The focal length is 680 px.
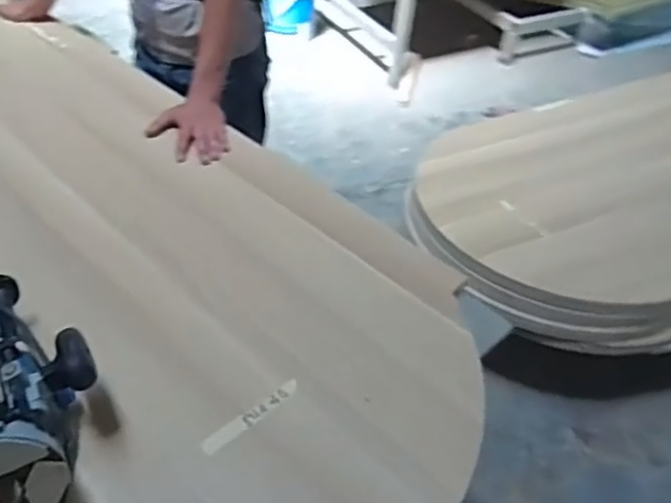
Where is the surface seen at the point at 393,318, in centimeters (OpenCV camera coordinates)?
(7.3, 9.2, 96.6)

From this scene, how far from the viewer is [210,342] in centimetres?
89.3

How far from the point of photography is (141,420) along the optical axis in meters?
0.79

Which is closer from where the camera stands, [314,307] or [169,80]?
[314,307]

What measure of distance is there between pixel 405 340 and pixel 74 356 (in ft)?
1.46

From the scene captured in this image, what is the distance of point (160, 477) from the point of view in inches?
29.32

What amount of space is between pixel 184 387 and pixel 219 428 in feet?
0.23

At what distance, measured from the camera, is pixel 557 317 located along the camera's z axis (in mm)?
1822

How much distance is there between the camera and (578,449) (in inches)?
74.79

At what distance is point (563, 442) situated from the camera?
1899 mm

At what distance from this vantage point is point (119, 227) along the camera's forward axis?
3.380 feet

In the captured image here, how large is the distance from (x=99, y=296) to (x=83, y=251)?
0.10 meters

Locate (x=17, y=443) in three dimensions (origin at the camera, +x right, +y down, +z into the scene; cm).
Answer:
(-29.2, 17.6, 59.3)

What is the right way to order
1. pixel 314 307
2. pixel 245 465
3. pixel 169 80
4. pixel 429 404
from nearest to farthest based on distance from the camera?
1. pixel 245 465
2. pixel 429 404
3. pixel 314 307
4. pixel 169 80

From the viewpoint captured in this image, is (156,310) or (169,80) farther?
(169,80)

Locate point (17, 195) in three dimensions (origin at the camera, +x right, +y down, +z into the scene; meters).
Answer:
(-0.530, -0.093, 1.065)

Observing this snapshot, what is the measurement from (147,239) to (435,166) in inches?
63.23

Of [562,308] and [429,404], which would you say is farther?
[562,308]

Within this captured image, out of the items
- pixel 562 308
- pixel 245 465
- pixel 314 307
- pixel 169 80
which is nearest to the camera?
pixel 245 465

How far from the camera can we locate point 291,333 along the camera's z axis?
929 mm

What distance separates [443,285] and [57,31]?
45.07 inches

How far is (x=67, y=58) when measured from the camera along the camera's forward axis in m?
1.47

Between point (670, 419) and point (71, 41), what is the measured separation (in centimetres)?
184.1
